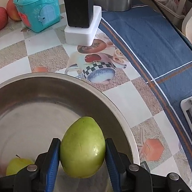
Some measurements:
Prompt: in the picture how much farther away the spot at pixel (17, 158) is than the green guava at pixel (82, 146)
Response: roughly 0.9 inches

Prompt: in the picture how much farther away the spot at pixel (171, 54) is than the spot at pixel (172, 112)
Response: roughly 2.3 inches

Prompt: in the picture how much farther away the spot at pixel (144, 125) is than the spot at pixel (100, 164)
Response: roughly 2.8 inches

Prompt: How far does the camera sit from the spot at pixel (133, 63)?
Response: roughly 8.5 inches

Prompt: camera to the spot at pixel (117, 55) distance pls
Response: roughly 8.9 inches

